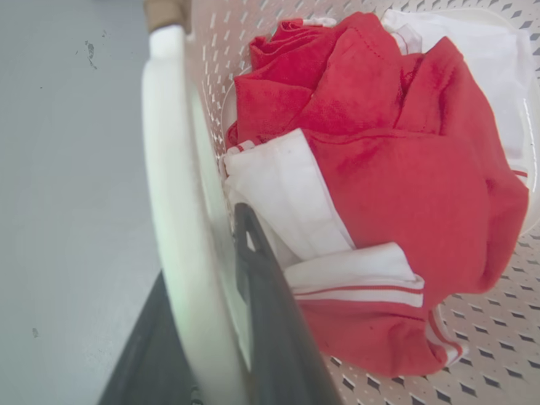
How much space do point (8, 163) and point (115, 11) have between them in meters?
0.27

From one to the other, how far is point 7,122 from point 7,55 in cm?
10.2

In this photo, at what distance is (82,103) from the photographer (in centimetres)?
40.4

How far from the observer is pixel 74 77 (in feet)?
1.31

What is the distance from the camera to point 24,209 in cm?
40.0

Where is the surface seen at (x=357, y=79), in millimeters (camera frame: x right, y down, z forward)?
(52, -74, 188)

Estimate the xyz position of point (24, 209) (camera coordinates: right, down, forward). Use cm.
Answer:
(-35.9, 1.1, 40.0)

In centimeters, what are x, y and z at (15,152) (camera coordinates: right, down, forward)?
(-37.2, -7.4, 39.4)

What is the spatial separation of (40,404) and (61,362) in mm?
66

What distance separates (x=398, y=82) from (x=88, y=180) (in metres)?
0.40

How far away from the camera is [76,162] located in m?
0.41

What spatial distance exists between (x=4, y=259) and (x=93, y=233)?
5.67 inches

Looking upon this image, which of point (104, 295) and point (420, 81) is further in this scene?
point (104, 295)

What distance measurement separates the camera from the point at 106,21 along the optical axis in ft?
1.32

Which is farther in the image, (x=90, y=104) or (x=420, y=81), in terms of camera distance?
(x=90, y=104)

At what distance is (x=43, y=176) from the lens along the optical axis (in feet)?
1.31

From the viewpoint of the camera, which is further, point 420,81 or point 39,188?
point 39,188

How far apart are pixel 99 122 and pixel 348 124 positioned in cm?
37.4

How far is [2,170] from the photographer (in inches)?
15.46

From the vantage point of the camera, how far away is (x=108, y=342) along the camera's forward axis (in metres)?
0.40

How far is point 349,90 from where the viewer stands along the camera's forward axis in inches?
7.29
